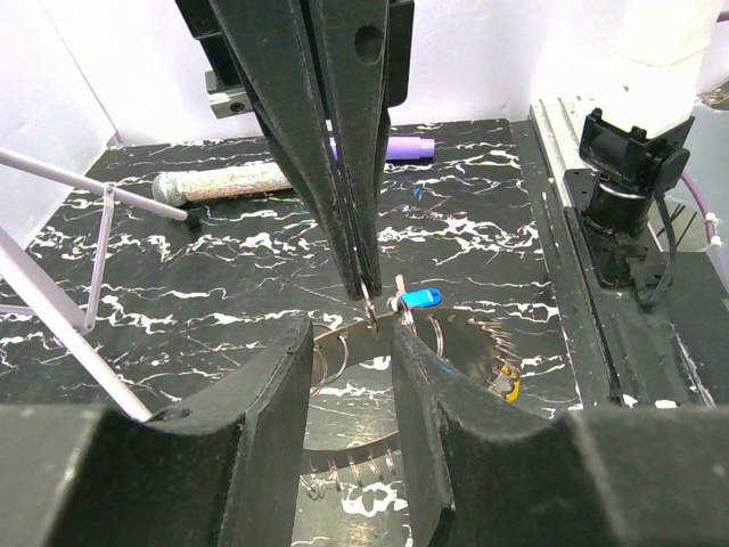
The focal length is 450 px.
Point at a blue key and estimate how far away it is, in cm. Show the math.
Position in the image: (428, 296)
Edges: (406, 302), (441, 294)
Size in pixels = √((441 - 406)² + (302 - 294)²) = 36 px
Physical size ≈ 4.0 cm
Depth = focal length · physical size / size in pixels = 450 · 4.0 / 36 = 50.0 cm
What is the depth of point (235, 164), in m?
0.709
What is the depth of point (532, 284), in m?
0.478
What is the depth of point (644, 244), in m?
0.485
